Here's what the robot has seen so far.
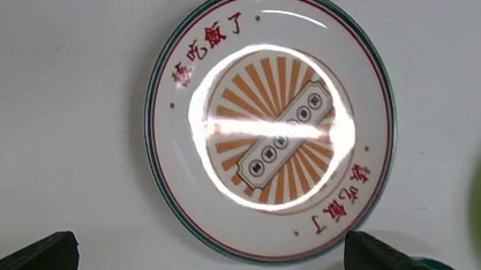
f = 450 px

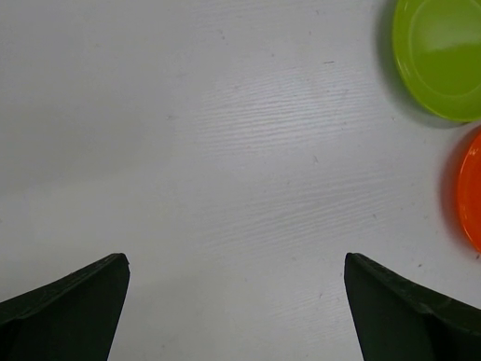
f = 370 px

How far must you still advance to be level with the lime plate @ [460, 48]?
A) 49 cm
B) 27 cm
B
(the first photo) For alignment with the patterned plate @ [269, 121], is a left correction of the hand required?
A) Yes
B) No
B
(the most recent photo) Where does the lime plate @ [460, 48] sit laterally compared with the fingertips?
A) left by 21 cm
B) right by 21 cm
B
